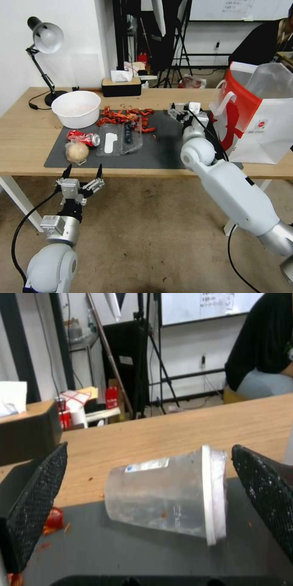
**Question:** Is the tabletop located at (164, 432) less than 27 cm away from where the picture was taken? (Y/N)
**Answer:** N.

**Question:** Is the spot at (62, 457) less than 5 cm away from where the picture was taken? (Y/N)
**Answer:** N.

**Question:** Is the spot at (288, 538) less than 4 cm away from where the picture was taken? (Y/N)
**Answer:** N.

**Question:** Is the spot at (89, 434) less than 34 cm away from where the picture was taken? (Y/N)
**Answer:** N.

